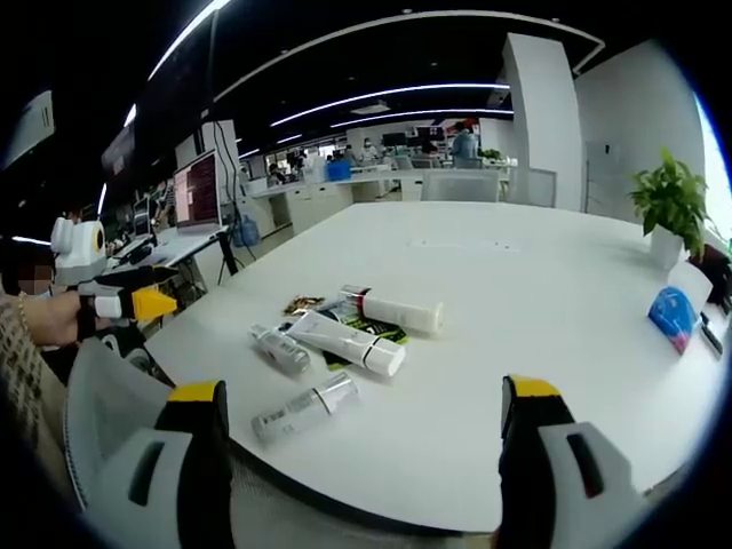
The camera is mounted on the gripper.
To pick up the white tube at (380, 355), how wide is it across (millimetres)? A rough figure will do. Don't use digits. forty-one millimetres
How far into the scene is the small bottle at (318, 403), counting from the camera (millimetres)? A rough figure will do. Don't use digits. two hundred twenty millimetres
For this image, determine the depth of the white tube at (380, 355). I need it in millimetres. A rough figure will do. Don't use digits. two hundred seventy millimetres
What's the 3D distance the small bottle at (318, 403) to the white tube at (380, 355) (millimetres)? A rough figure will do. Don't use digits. ninety-two millimetres
